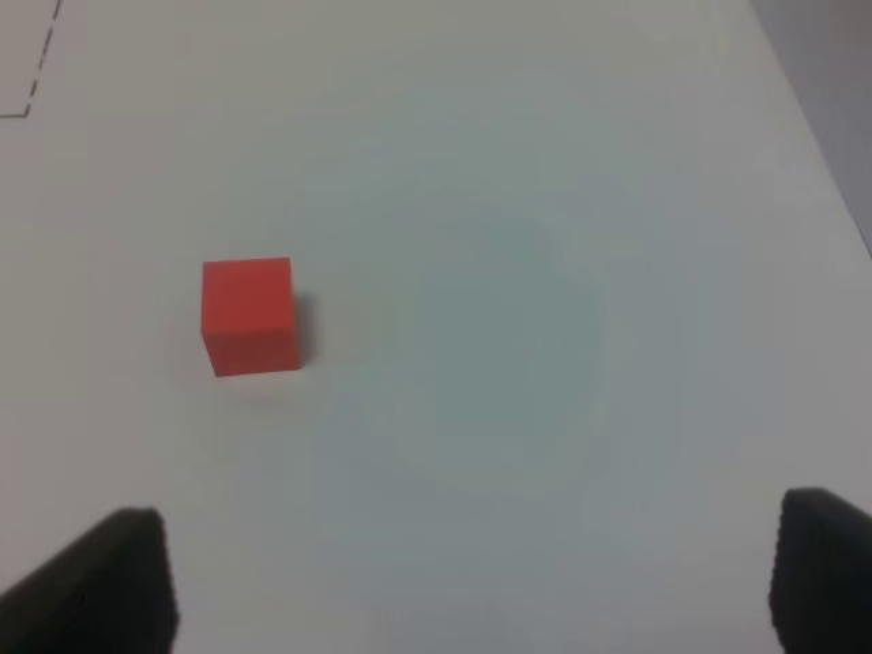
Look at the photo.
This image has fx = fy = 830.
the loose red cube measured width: 42 millimetres.
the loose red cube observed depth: 375 millimetres.
